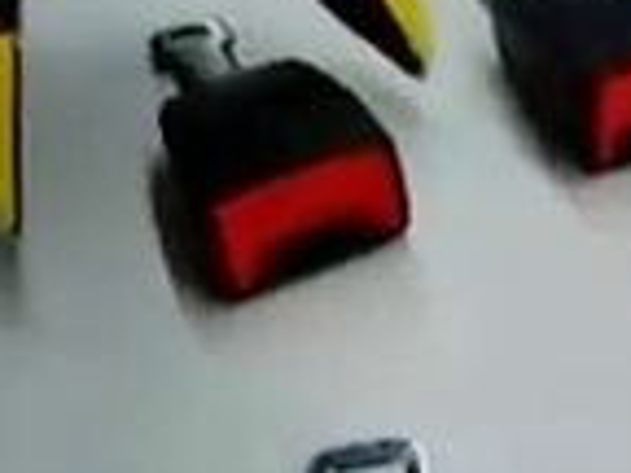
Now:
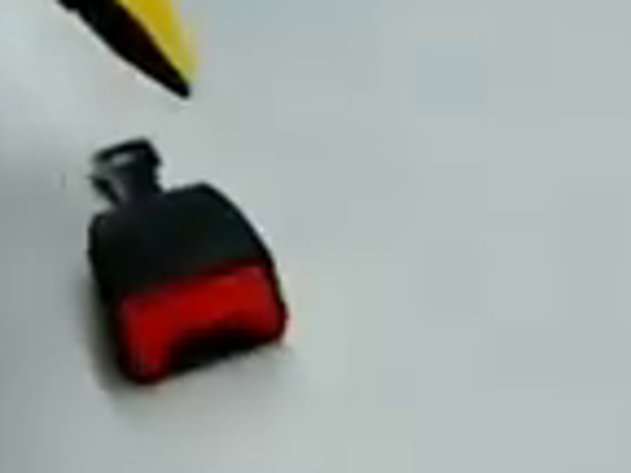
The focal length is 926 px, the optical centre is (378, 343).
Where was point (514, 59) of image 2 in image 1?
out of view
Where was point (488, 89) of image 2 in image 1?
out of view
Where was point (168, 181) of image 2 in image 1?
out of view
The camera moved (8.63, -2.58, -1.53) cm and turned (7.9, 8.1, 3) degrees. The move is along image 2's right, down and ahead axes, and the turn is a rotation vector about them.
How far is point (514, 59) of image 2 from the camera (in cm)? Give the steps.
Match in image 1: out of view, so can't triangulate
Depth ~ 42.3 cm
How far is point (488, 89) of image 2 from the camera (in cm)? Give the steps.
Match in image 1: out of view, so can't triangulate
Depth ~ 39.6 cm
